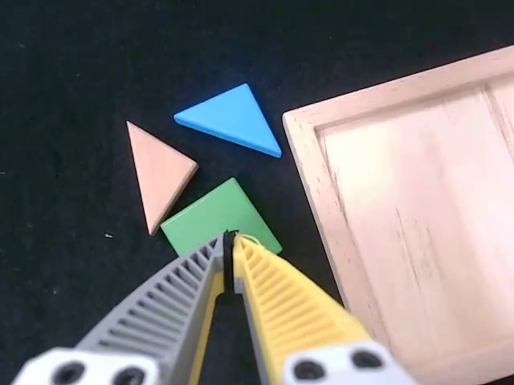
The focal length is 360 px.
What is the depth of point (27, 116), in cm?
16.2
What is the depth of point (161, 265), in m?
0.149
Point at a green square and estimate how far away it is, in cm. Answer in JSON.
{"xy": [218, 219], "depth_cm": 14.3}
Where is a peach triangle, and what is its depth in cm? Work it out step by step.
Position in the image: (157, 172)
Edges: (137, 178), (197, 166)
Size in pixels = sqrt((197 - 137)^2 + (178 - 166)^2) = 61 px
Actual size ≈ 2.5 cm
Depth = focal length * actual size / size in pixels = 360 * 2.5 / 61 = 14.8 cm
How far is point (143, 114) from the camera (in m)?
0.160
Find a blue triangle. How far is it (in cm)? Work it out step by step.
Position in the image: (229, 120)
Edges: (226, 139), (245, 83)
Size in pixels = sqrt((245 - 226)^2 + (139 - 83)^2) = 59 px
Actual size ≈ 2.5 cm
Depth = focal length * actual size / size in pixels = 360 * 2.5 / 59 = 15.3 cm
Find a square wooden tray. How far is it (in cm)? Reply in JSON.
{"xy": [309, 132], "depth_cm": 15.0}
